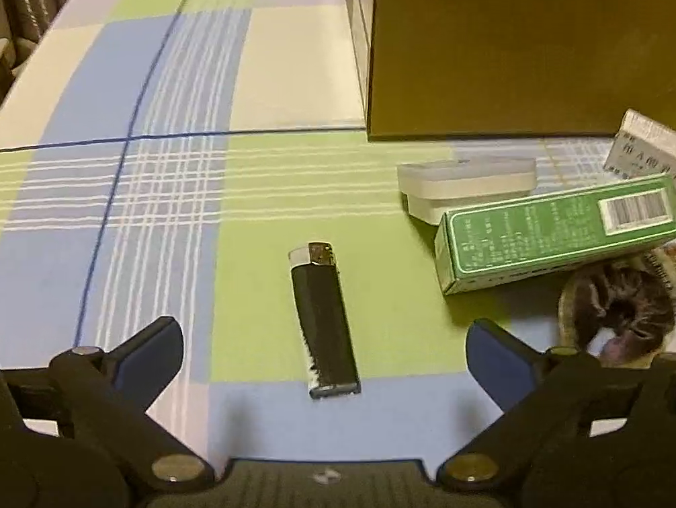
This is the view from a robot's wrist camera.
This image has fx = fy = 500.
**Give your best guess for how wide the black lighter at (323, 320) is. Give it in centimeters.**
It measures about 2cm.

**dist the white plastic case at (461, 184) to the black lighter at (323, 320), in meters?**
They're about 0.09m apart.

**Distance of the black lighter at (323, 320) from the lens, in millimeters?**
It's 227mm away.

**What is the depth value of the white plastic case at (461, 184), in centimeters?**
22cm or so.

